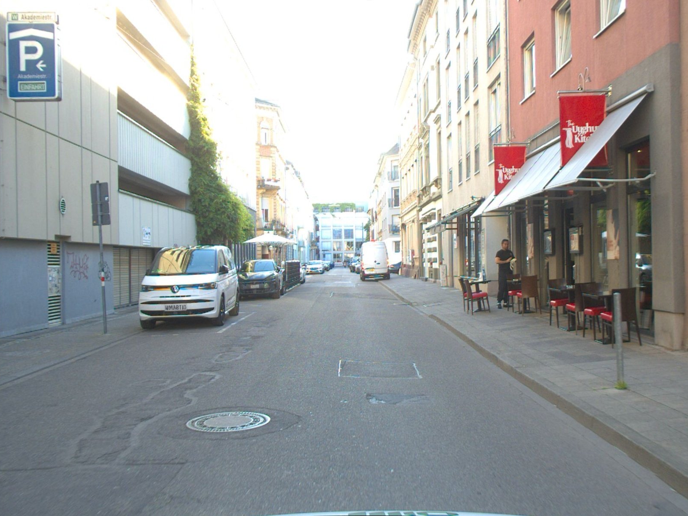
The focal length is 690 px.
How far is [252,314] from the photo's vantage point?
20.1 m

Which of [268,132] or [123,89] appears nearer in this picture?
[123,89]

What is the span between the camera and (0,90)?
46.9 feet

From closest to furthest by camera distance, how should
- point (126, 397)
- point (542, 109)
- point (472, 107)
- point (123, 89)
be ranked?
point (126, 397) < point (542, 109) < point (123, 89) < point (472, 107)

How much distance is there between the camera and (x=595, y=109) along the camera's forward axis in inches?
469

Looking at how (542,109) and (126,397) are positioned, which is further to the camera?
(542,109)

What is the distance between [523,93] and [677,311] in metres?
9.61

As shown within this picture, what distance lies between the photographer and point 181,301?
52.4 feet

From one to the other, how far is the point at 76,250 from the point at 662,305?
14497 mm

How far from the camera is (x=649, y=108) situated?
34.3ft

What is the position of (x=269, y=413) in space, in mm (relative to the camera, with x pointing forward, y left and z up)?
(7141, 761, -1510)

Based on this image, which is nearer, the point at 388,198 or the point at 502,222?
the point at 502,222

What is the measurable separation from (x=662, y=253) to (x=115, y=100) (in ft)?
55.0

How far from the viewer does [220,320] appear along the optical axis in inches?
651

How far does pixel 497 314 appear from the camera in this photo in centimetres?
1661

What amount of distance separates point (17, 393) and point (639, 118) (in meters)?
9.75

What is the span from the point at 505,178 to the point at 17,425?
13.2m

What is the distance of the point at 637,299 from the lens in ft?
38.3

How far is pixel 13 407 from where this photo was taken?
25.9ft

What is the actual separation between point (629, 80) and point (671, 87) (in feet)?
4.97

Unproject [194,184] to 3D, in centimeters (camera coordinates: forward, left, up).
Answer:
(3217, 686, 321)

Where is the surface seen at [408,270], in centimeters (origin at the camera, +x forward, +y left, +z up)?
(5199, -482, -90)

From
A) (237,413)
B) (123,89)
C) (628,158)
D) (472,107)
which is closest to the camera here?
(237,413)
